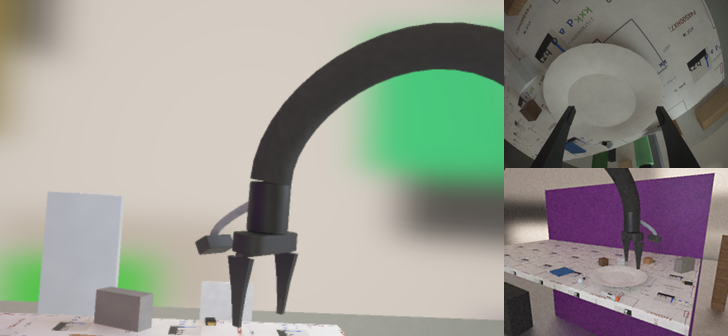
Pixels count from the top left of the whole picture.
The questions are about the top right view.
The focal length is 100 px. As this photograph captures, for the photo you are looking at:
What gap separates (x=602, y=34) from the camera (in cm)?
13.7

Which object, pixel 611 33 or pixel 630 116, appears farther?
pixel 630 116

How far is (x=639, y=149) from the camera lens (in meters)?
0.456

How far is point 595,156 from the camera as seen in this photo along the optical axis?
1164 millimetres

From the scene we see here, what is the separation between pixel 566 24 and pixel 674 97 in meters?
0.243

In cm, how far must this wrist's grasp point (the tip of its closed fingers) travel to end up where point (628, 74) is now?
6.1

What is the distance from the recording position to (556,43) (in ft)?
0.456

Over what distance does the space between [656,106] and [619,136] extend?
125mm

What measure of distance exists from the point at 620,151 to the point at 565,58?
2.730 meters

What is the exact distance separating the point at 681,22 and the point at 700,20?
0.161 feet

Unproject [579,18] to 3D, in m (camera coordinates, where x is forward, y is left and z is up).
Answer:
(0.123, 0.053, 0.095)

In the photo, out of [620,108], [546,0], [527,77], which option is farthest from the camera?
[620,108]

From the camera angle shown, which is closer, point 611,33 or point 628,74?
point 611,33

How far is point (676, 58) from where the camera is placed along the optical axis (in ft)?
0.506

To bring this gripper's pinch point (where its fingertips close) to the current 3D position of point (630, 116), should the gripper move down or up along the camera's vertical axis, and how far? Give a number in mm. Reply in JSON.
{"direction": "down", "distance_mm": 39}

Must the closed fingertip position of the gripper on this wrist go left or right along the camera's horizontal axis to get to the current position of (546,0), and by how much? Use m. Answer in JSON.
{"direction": "left", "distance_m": 0.110}

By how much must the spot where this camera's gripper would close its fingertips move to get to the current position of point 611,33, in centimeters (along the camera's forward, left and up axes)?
(1.1, 0.6, 10.5)

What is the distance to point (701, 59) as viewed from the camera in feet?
0.499

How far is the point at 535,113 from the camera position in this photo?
191 mm

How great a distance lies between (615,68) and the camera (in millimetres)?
155

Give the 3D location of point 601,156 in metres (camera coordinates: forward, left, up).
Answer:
(1.229, 0.203, -1.043)

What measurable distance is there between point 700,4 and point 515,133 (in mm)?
847

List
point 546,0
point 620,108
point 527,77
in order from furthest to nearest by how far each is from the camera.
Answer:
1. point 620,108
2. point 527,77
3. point 546,0

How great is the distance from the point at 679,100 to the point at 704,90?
0.078m

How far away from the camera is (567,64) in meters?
0.146

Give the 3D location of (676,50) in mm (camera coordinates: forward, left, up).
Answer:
(147, -101, 56)
